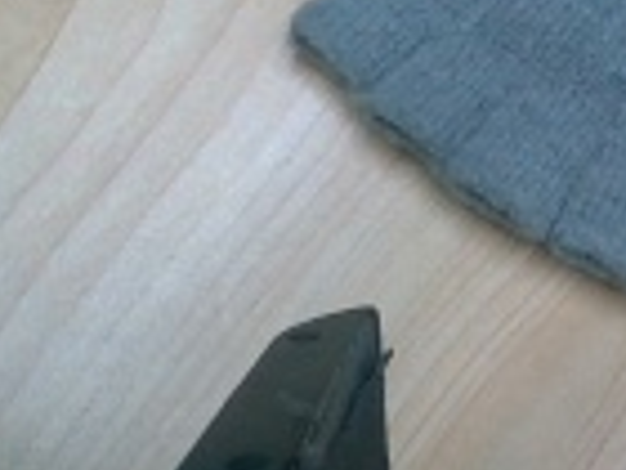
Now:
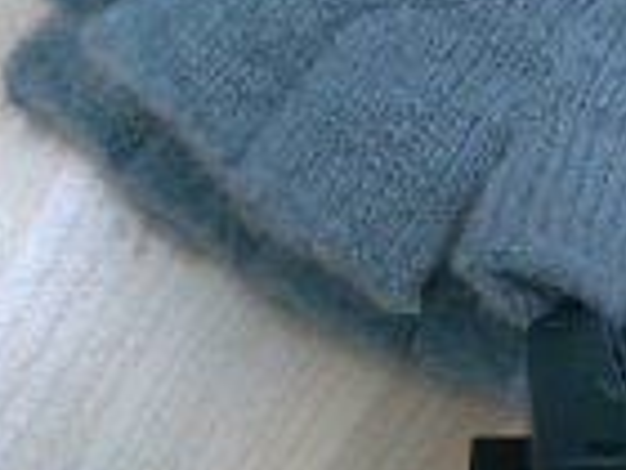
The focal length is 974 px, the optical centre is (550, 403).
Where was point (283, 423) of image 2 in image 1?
[440, 285]
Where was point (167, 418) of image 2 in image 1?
[358, 271]
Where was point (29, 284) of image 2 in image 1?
[270, 170]
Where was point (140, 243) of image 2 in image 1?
[352, 152]
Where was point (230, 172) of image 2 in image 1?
[432, 102]
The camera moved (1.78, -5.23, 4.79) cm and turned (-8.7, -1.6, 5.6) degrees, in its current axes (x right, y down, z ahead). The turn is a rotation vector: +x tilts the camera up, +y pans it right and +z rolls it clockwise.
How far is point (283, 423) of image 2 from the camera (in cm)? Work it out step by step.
Same point in image 1: (440, 285)
Lens distortion: small
With the camera's turn undone = (440, 285) rotated by (8.7, 1.6, -5.6) degrees = (446, 142)
Shift in y = 142 - 423 = -281 px
Pixels from centre = 142 - 403 = -261 px
Depth = (focal length * move down - pixels from centre * move ahead) / shift = (974 * (-5.23) - (-261) * 4.79) / (-281) = (-5094.02 - (-1250.19)) / (-281) = -3843.83 / (-281) = 13.7 cm
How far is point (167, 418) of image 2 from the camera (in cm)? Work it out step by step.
Same point in image 1: (358, 271)
Lens distortion: small
With the camera's turn undone = (358, 271) rotated by (8.7, 1.6, -5.6) degrees = (361, 136)
Shift in y = 136 - 418 = -282 px
Pixels from centre = 136 - 403 = -267 px
Depth = (focal length * move down - pixels from centre * move ahead) / shift = (974 * (-5.23) - (-267) * 4.79) / (-282) = (-5094.02 - (-1278.93)) / (-282) = -3815.09 / (-282) = 13.5 cm
